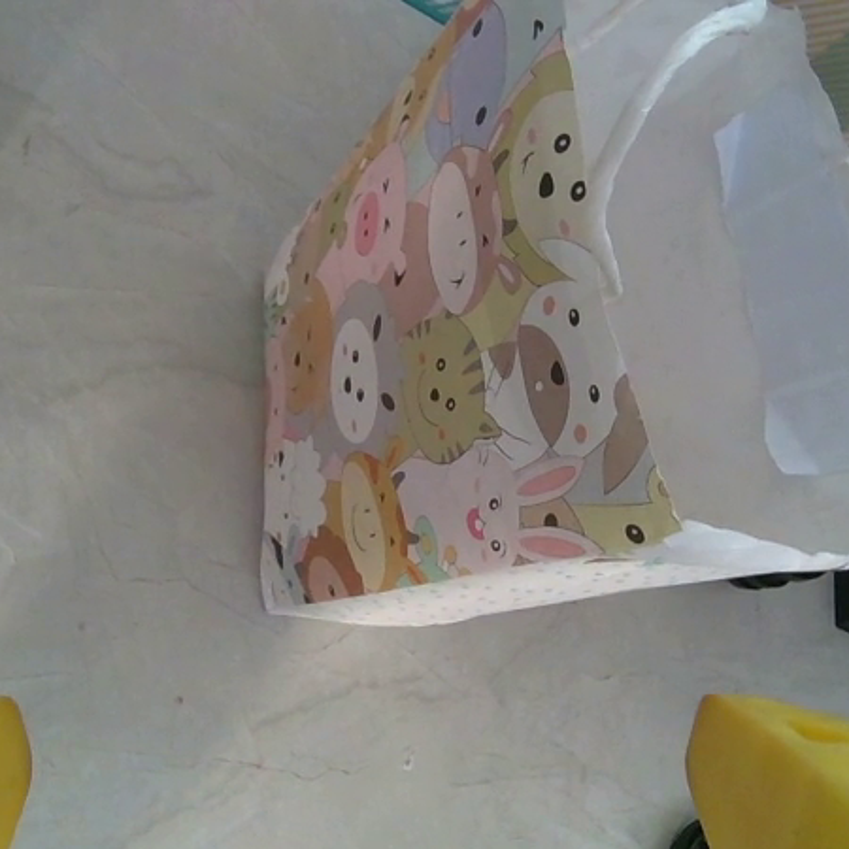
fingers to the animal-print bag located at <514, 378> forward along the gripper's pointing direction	14 cm
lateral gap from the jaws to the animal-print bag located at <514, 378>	5 cm right
